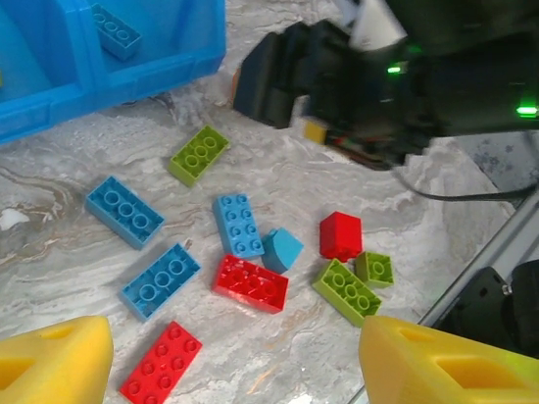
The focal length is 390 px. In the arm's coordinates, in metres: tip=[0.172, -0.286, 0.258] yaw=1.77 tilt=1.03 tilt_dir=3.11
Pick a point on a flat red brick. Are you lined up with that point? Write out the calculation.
Flat red brick: pixel (160, 367)
Spot straight below the gripper: (126, 393)
Error right in the picture: about 0.023 m
Error up in the picture: about 0.018 m
Picture right, in the arm's axes = (cos(yaw), sin(yaw)) = (cos(1.77), sin(1.77)) = (-0.198, 0.980)
Picture up, in the arm's axes = (-sin(yaw), cos(yaw)) = (-0.980, -0.198)
Move = error right * picture right + error up * picture up = 0.023 * (-0.198, 0.980) + 0.018 * (-0.980, -0.198) = (-0.022, 0.019) m
Goal = tip + move = (0.172, -0.286) + (-0.022, 0.019) = (0.150, -0.267) m
Length of the move = sqrt((-0.022)^2 + 0.019^2) = 0.029 m
Lined up (within 0.02 m)? 0.029 >= 0.02, so no
